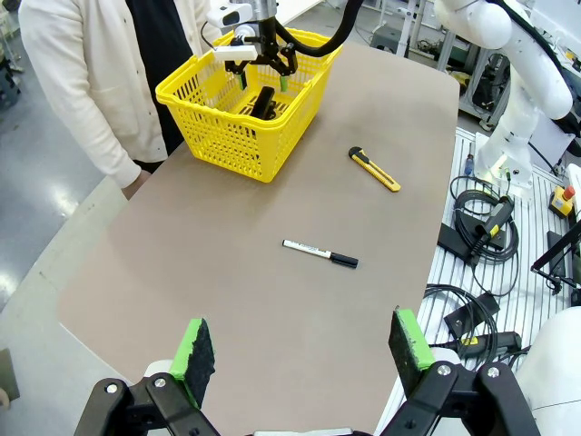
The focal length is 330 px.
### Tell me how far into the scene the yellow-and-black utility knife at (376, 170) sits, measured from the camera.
About 0.682 m.

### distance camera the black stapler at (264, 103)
About 0.705 m.

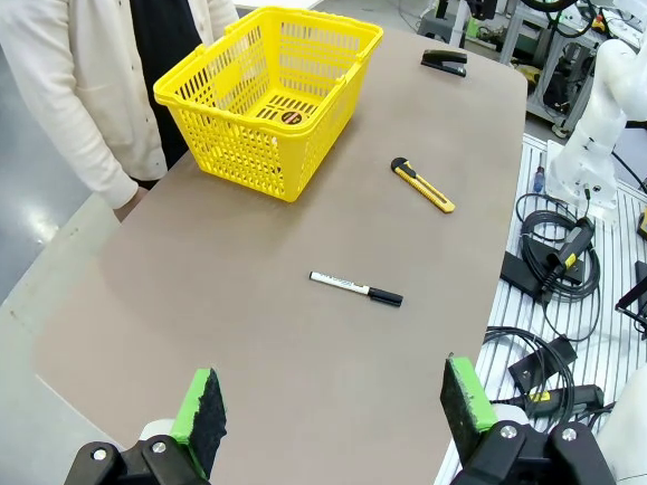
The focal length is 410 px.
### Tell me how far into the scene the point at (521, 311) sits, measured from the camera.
About 0.727 m.

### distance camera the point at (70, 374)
About 0.472 m.

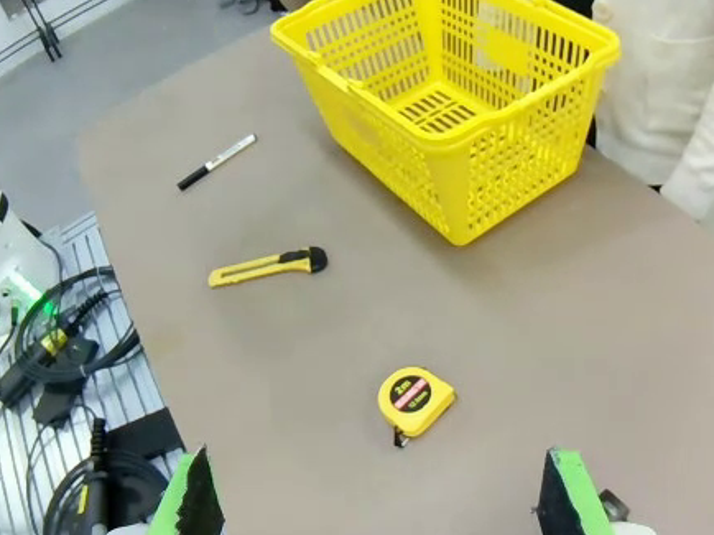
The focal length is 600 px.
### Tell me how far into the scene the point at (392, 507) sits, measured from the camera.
About 0.491 m.

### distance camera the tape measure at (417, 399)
About 0.528 m.

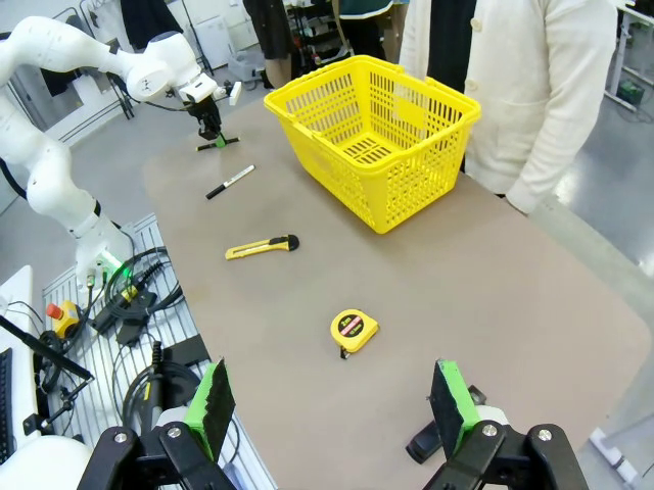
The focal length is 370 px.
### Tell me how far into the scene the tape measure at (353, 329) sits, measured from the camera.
About 0.532 m.

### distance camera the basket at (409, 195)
About 0.597 m.

